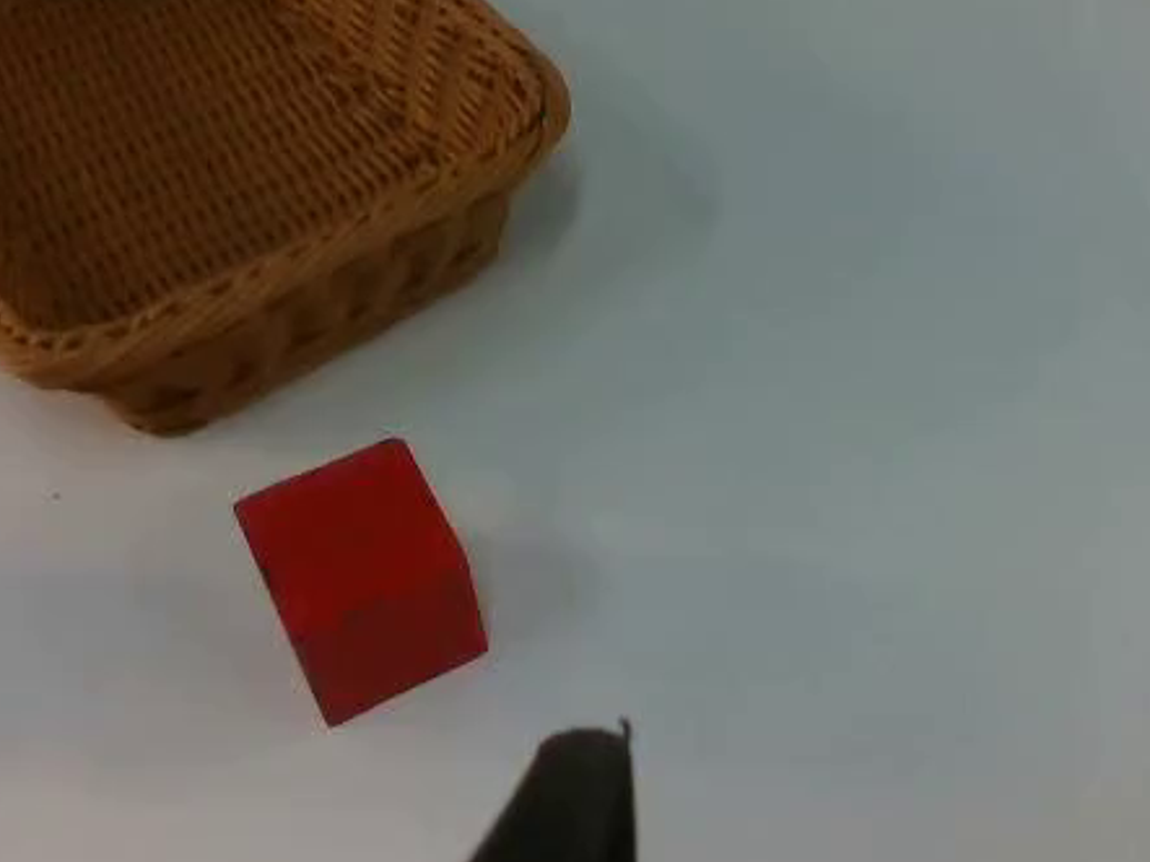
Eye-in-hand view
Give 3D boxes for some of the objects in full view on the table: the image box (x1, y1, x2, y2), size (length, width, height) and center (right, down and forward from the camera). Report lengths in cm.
red cube: [234, 439, 488, 724]; [4.9, 4.8, 4.9]; [-5.6, 4.3, 44.3] cm

